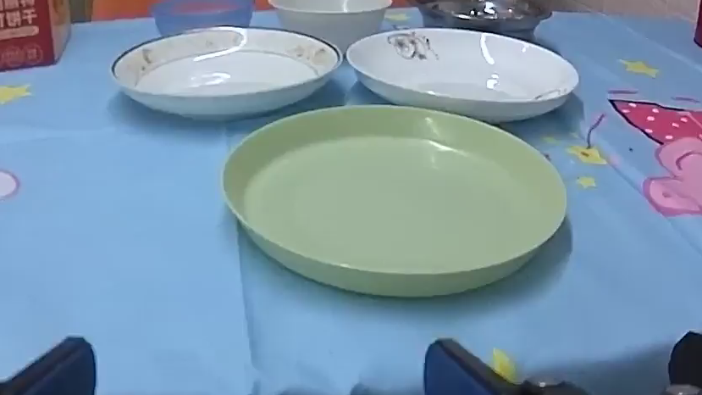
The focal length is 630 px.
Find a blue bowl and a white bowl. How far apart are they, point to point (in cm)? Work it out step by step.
Blue bowl: pixel (229, 14), depth ≈ 55.3 cm
White bowl: pixel (338, 14), depth ≈ 52.3 cm
Gap in the image plane ≈ 9.5 cm
Depth gap = 55.3 - 52.3 = 3.0 cm
Distance = √(gap in the image plane² + depth gap²) = √(9.5² + 3.0²) = 10.0 cm
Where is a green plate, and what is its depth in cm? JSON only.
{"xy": [380, 202], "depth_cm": 33.2}
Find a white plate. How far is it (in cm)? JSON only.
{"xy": [211, 72], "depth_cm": 51.2}
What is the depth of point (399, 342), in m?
0.24
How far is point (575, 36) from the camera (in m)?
0.64
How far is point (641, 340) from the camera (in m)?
0.23
